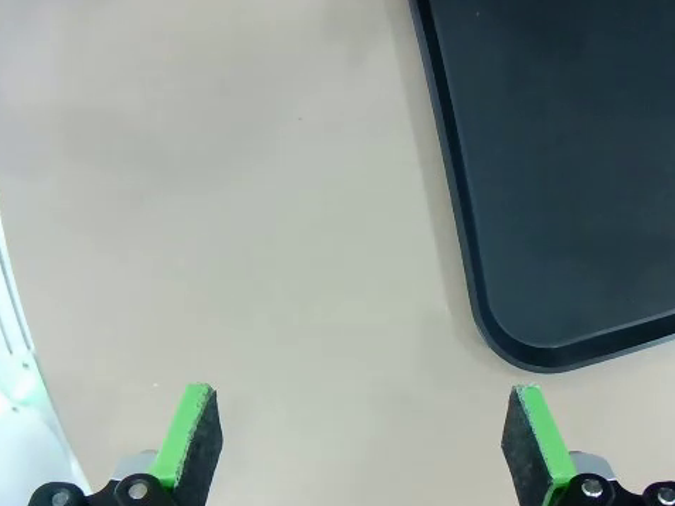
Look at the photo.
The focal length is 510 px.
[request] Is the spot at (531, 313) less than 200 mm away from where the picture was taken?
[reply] No
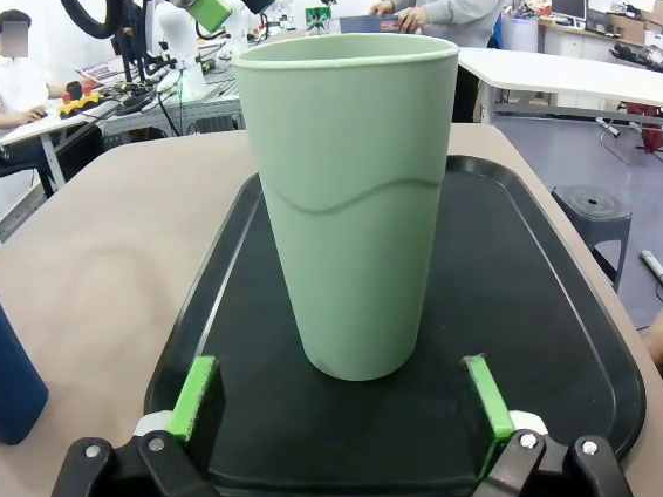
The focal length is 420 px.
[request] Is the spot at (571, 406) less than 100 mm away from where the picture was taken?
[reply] No
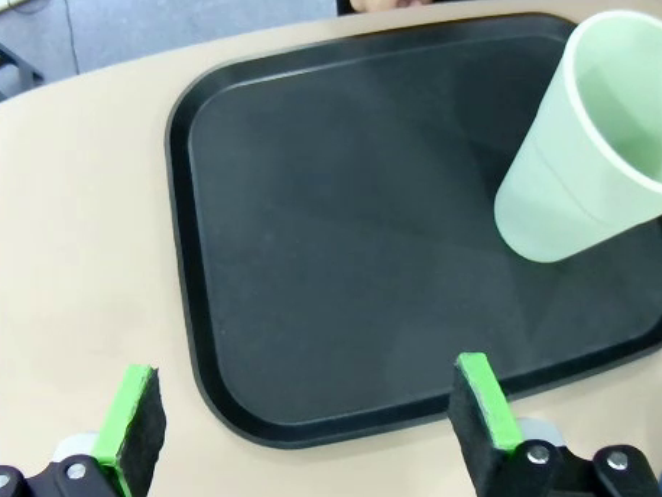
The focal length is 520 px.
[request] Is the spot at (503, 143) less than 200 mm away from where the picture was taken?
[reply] No
